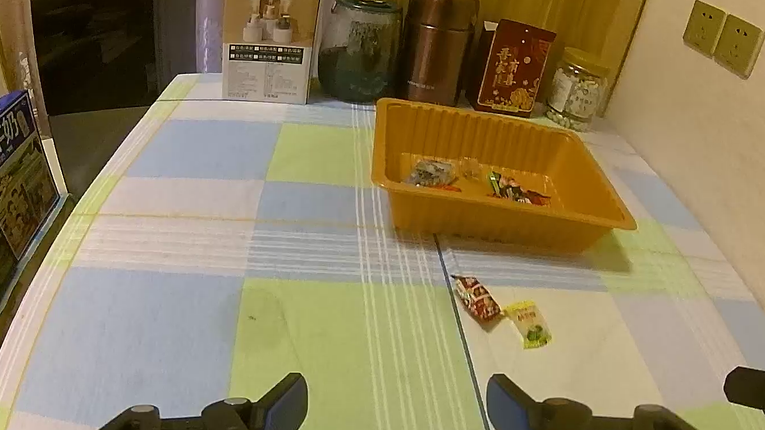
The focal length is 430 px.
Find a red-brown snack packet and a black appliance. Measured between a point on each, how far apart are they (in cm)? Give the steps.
Red-brown snack packet: at (476, 298), depth ≈ 34.6 cm
Black appliance: at (107, 24), depth ≈ 57.0 cm
Difference across the image ≈ 80.0 cm
Depth difference = 57.0 - 34.6 = 22.4 cm
Total distance = √(difference across the image² + depth difference²) = √(80.0² + 22.4²) = 83.1 cm
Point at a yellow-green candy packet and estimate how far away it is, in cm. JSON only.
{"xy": [531, 323], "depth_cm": 34.1}
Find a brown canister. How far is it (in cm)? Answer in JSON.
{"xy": [439, 44], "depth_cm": 58.2}
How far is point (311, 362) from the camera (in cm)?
29.5
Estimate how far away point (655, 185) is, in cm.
62.0
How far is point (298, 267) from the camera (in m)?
0.359
